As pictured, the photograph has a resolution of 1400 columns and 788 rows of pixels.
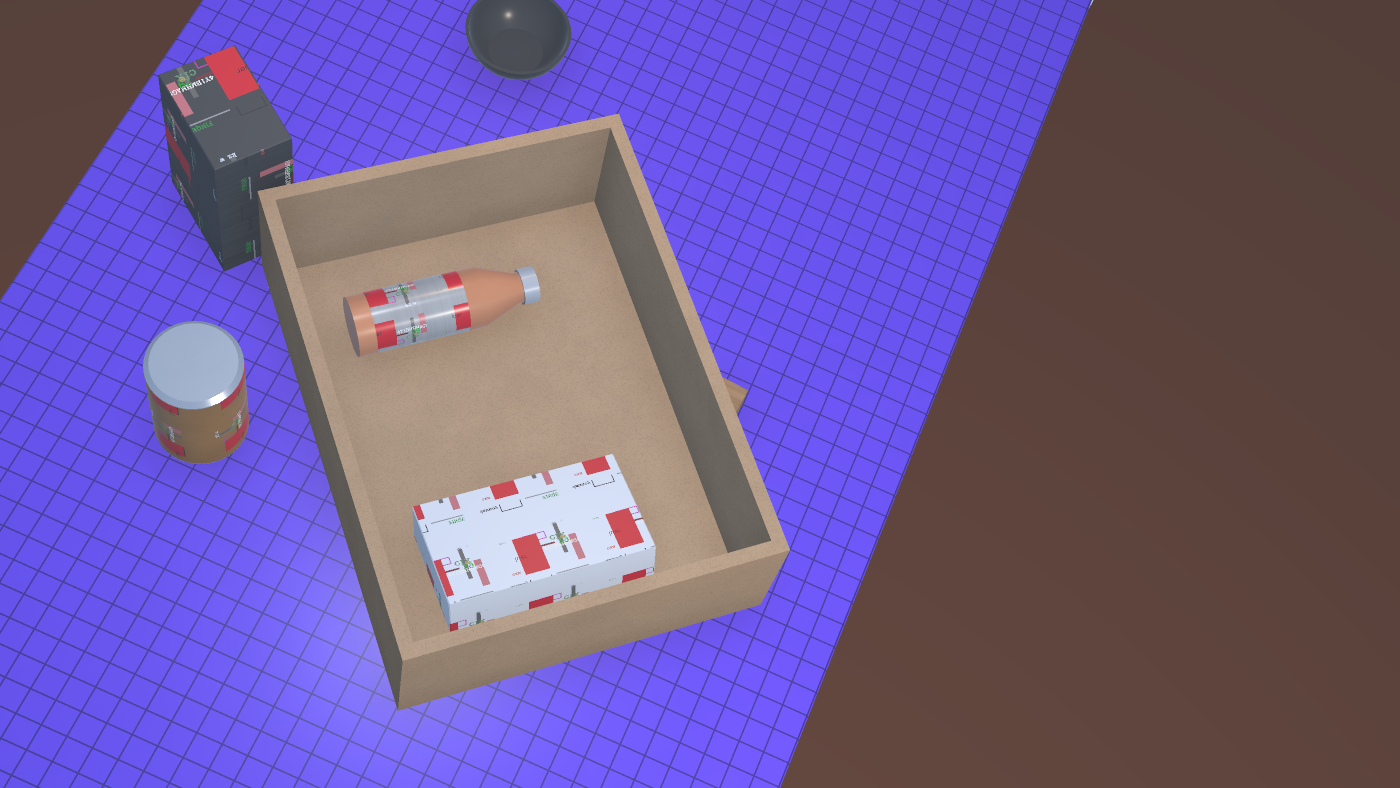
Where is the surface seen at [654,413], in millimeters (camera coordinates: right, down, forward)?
(-38, 16, 1696)

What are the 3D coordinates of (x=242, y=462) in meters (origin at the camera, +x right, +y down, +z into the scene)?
(-0.363, 0.054, 1.623)

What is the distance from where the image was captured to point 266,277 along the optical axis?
1.69 metres

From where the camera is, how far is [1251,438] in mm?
2875

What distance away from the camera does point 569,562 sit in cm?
156.1

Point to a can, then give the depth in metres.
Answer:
[197, 391], 1.524 metres

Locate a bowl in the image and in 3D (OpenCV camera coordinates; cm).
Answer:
(518, 36), at (-16.3, -32.1, 183.7)

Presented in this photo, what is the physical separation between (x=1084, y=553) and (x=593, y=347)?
1231mm

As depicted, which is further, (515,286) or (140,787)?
(515,286)

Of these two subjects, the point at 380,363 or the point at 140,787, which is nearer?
the point at 140,787

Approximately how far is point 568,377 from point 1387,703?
59.73 inches

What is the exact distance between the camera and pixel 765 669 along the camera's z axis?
63.68 inches

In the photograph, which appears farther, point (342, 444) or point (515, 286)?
point (515, 286)

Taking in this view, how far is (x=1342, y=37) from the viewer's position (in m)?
3.22

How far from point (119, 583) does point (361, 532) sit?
0.699 feet

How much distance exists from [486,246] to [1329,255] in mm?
1711

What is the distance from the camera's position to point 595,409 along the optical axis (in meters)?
1.69

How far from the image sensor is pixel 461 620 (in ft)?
5.09

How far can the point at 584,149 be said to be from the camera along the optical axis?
5.544 feet
